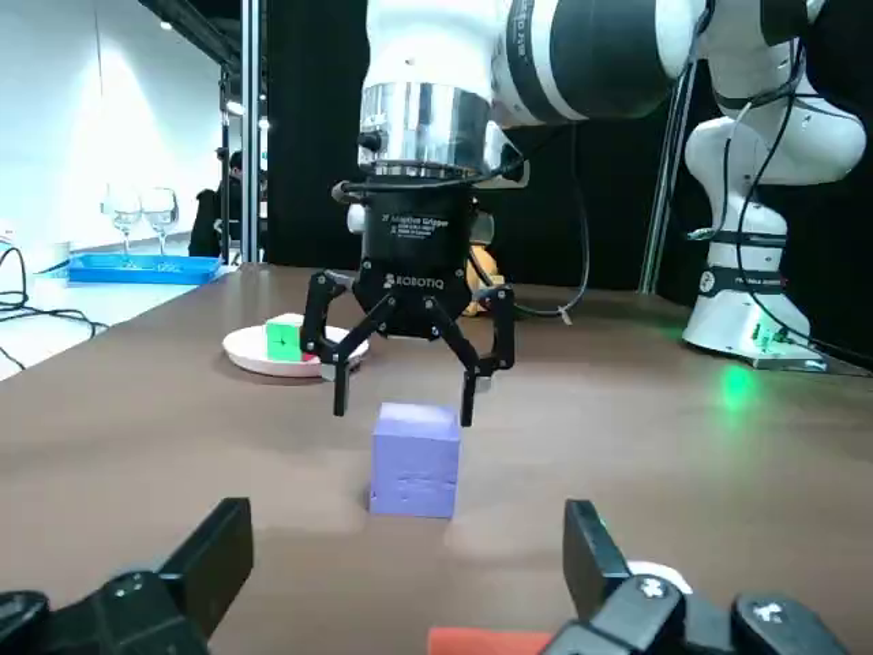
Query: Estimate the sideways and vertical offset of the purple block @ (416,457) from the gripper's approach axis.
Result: left: 0.4 inches; down: 2.2 inches
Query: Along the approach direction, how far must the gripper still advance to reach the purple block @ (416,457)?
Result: 7.6 inches
